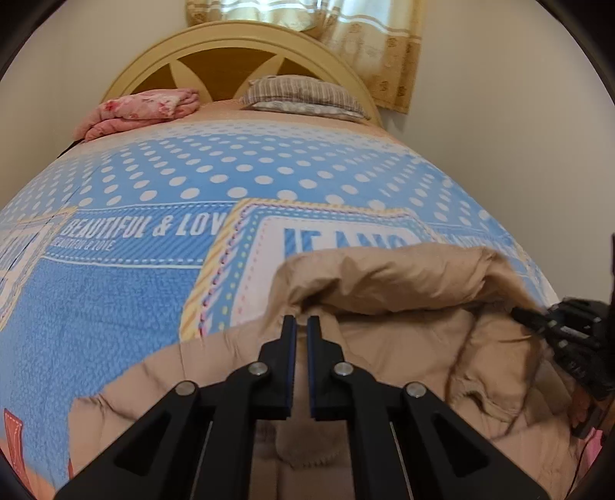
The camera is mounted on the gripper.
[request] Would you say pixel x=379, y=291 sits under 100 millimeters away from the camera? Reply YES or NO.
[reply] NO
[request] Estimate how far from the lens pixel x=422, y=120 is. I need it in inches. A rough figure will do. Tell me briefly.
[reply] The distance between the lens and pixel x=422, y=120 is 51 inches.
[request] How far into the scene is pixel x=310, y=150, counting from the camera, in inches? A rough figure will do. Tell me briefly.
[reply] In camera coordinates, pixel x=310, y=150 has a depth of 20 inches.
